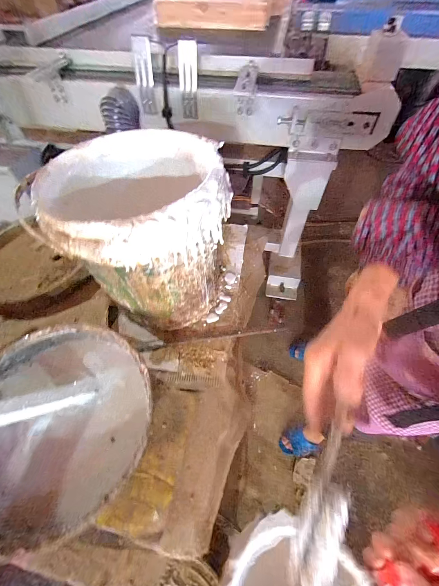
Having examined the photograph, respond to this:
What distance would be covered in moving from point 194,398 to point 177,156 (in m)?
0.419

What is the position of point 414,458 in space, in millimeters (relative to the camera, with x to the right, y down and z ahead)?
(729, 621, 922)

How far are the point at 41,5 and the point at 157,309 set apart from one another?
7.239ft

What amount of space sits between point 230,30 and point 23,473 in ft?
5.028

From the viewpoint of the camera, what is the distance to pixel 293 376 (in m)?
1.088

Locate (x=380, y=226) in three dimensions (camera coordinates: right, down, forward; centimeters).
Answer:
(18.3, -7.6, 28.1)

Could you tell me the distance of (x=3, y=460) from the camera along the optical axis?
13.21 inches

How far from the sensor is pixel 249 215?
4.580 feet

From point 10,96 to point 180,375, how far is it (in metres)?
1.113

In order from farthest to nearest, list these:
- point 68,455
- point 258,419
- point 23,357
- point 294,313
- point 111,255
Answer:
point 294,313, point 258,419, point 23,357, point 68,455, point 111,255

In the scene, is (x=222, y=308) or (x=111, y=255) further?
(x=222, y=308)

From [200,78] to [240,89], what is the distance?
6.31 inches

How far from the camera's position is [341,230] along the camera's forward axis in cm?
153.0

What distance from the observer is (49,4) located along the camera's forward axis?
1.431 metres

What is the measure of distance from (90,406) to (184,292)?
226 mm

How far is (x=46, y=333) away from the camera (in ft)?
1.303

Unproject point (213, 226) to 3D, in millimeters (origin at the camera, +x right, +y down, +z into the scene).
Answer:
(-8, -90, 334)

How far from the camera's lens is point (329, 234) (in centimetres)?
152.8

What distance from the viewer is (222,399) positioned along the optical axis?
1.434 feet

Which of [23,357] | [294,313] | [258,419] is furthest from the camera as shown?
[294,313]

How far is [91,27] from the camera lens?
1.010 meters

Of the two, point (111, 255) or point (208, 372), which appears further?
point (208, 372)

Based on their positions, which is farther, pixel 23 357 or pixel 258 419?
pixel 258 419
